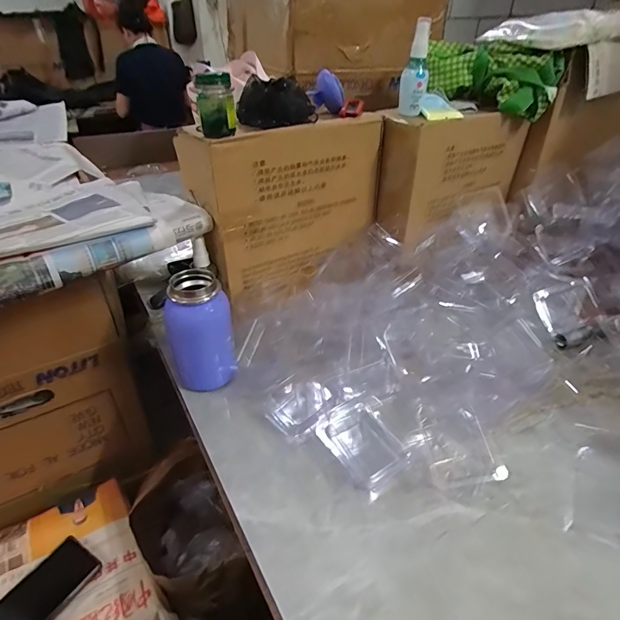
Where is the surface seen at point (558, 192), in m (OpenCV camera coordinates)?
(0.456, -0.216, 0.731)

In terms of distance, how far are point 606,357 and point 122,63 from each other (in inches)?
94.09

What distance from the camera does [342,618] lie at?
31.4 centimetres

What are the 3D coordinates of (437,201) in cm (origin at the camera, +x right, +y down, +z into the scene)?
(21.4, -18.2, 66.9)

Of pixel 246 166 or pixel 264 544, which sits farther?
pixel 246 166

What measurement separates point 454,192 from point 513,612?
58.5 cm

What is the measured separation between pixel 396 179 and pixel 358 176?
60mm

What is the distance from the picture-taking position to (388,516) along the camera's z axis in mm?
381

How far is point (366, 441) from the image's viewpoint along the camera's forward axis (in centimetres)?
44.3

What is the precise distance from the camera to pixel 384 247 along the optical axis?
0.64 meters

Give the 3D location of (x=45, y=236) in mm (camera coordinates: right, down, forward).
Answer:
(-301, -83, 453)

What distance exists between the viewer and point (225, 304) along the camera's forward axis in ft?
1.58

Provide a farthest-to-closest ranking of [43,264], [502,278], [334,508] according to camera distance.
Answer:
[502,278] → [43,264] → [334,508]

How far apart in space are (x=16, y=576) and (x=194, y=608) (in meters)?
0.26

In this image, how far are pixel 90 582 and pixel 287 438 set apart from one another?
398 mm

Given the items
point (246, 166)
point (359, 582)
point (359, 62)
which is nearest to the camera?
point (359, 582)

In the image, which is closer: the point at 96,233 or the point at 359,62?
the point at 96,233

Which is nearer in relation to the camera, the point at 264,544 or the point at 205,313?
the point at 264,544

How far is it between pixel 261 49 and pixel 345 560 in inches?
43.34

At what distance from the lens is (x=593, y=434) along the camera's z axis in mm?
460

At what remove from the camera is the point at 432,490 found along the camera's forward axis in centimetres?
40.3

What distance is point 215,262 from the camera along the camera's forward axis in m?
0.59

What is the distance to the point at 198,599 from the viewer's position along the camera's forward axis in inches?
23.33
